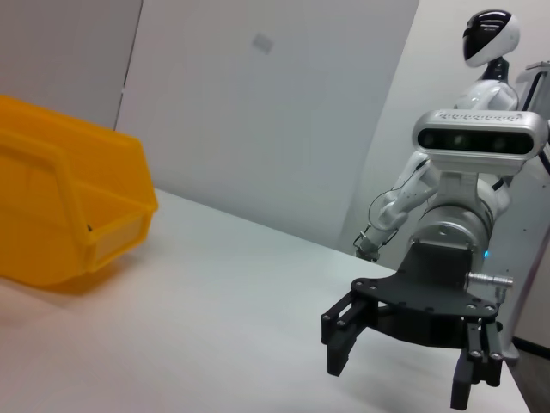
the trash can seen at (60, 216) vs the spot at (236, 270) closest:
The trash can seen at (60, 216).
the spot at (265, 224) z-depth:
84.8 cm.
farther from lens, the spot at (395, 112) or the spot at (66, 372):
The spot at (395, 112).
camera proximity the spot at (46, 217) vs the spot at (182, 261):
The spot at (46, 217).
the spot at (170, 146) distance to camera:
85.0 cm.
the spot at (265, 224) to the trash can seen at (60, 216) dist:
47.3 cm.
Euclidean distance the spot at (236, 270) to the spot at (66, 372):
27.5 cm.
